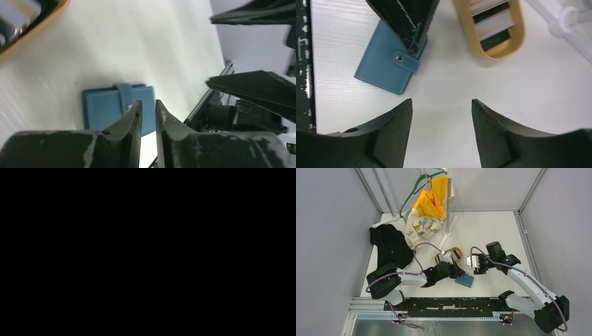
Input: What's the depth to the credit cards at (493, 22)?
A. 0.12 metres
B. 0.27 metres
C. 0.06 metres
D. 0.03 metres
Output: B.
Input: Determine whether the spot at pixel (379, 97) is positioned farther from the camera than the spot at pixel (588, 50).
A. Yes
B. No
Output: B.
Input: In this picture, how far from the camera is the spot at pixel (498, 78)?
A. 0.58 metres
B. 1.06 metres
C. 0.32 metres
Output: C.
